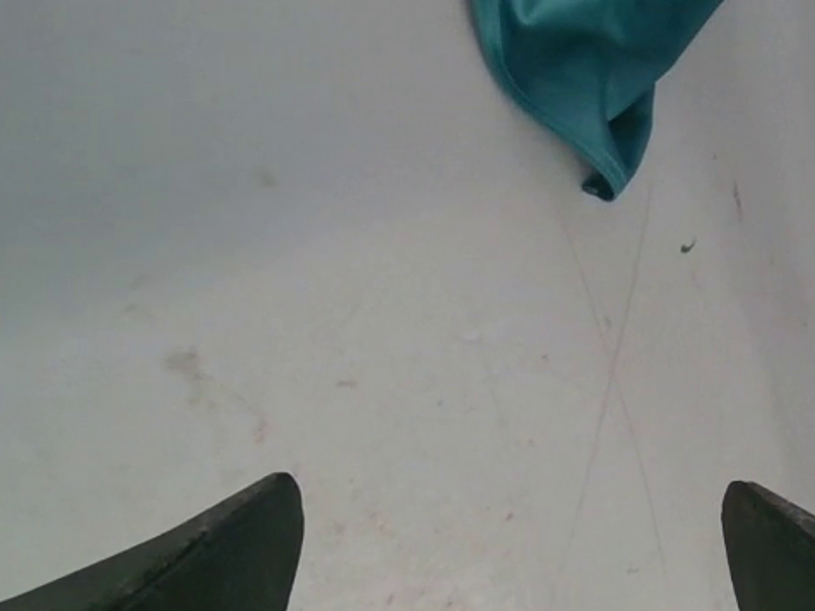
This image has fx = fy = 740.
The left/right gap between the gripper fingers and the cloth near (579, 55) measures 29 mm to the right.
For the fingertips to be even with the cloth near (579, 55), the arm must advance 233 mm.
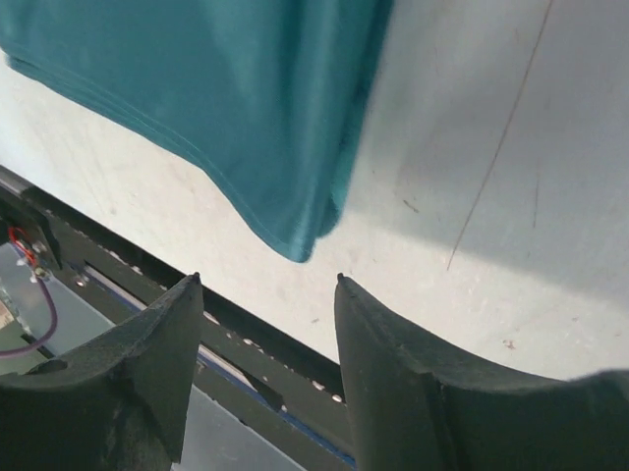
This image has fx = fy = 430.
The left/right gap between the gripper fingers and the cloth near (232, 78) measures 14 mm to the left.
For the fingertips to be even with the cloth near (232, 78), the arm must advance 70 mm.
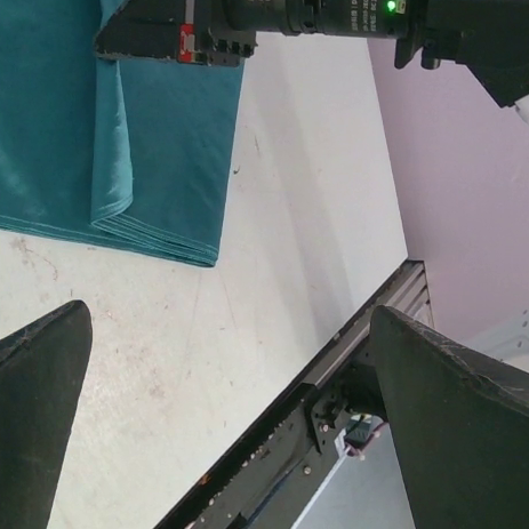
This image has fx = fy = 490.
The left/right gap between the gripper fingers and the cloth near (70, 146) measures 119 mm to the left.
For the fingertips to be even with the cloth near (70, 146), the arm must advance 215 mm.
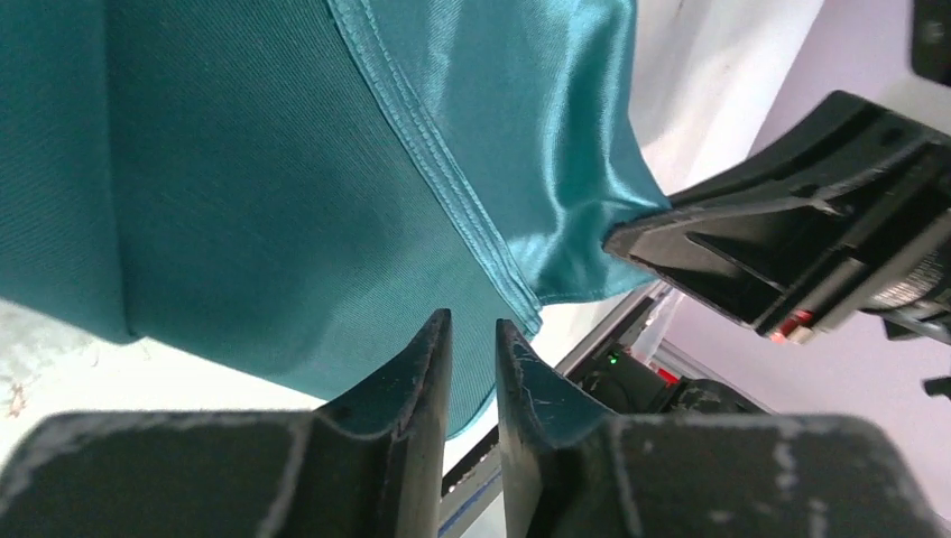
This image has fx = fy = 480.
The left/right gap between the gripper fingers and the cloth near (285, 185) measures 43 mm to the left.
